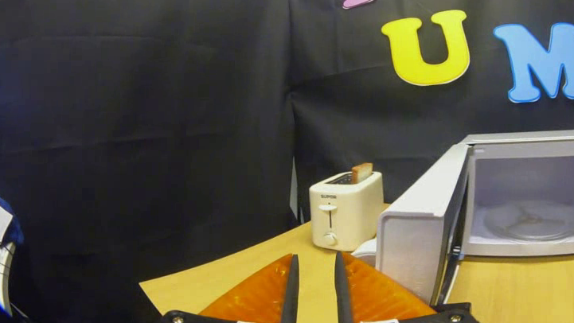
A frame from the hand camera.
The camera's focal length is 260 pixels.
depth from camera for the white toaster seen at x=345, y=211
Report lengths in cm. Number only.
53

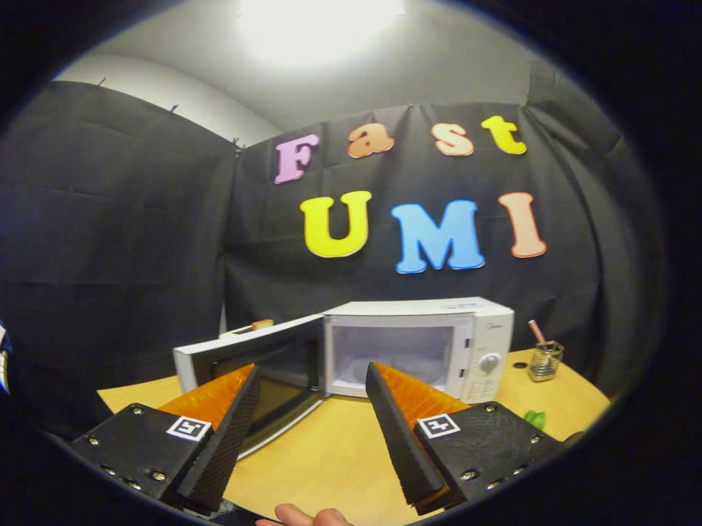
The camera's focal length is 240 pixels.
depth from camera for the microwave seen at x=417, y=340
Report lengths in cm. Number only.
64

